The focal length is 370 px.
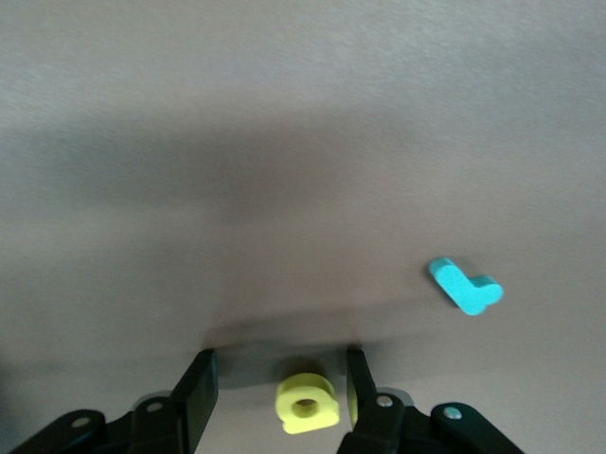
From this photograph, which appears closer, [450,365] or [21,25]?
[21,25]

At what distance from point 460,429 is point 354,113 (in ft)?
0.326

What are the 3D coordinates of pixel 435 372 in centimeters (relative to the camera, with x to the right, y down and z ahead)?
(5.6, 6.1, 15.8)

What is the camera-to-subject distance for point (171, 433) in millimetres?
94

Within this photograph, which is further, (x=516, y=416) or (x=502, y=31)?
(x=516, y=416)

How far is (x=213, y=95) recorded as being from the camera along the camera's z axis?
0.393 feet

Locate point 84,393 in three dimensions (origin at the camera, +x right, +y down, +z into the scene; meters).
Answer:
(-0.096, 0.071, 0.158)

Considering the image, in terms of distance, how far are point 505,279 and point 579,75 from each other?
0.075 m

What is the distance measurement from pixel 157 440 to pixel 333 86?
11.3cm

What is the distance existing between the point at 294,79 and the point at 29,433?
0.192 m

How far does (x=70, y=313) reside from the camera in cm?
14.5

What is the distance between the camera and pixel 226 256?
0.454 ft

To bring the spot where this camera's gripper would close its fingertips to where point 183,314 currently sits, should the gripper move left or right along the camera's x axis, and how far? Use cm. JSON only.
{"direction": "left", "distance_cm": 3.9}

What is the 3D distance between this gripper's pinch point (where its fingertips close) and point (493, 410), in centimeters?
9.8

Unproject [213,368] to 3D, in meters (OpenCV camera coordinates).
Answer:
(-0.038, 0.056, 0.150)

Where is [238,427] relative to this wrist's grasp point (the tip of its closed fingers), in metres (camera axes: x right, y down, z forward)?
(-0.021, 0.027, 0.002)

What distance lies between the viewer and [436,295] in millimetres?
145

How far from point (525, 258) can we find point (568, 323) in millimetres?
38

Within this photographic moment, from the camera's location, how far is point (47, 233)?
134 mm

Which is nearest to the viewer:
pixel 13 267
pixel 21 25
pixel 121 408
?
pixel 21 25

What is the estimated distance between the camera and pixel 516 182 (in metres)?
0.131

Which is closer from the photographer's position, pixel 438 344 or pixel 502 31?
pixel 502 31

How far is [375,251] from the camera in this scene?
0.139m

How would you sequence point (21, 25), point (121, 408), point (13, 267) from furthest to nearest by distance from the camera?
point (121, 408) → point (13, 267) → point (21, 25)

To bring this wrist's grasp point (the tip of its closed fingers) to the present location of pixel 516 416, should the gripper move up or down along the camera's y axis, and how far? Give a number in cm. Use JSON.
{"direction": "down", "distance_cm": 2.3}

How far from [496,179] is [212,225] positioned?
0.340 feet

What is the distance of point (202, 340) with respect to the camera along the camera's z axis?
151 millimetres
